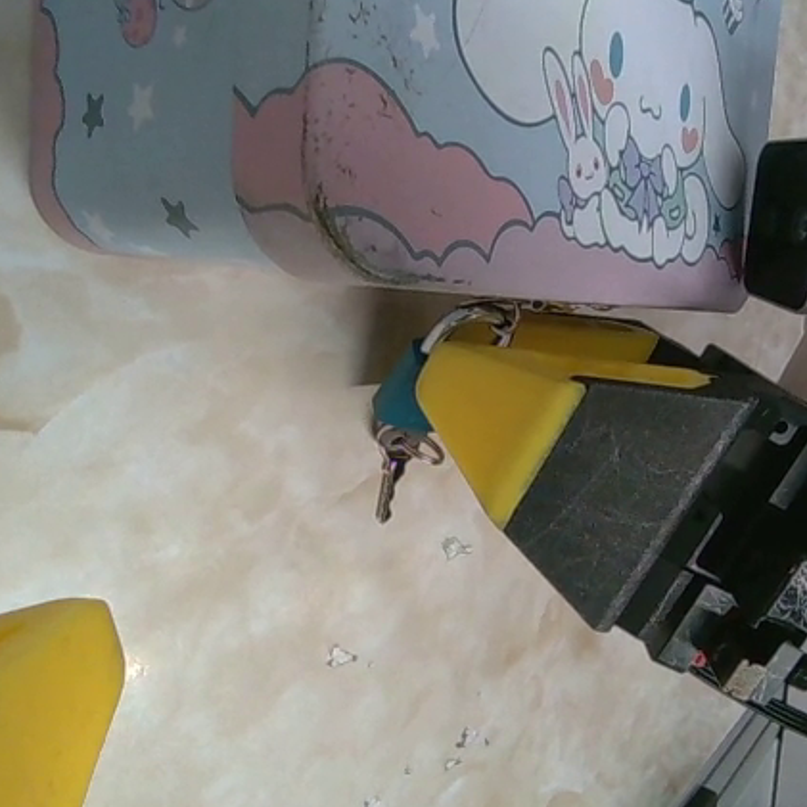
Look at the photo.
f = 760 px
How far should you strafe to line up with the padlock at (397, 405) (millimeters)? Reply in plain English. The arm's lateral step to align the jaws with the padlock at (397, 405) is 24 millimetres to the left.
lateral delta fingertips to the small key at (388, 484)
[millimeters] Reply in plain English. The sideways correction needed to align the end effector with the small key at (388, 484) is 31 millimetres to the left.
Along the direction of approach, how far does the padlock at (397, 405) lie ahead of the tips (millimeters)? Reply in plain English. To be level with the padlock at (397, 405), the gripper must still advance 93 millimetres.
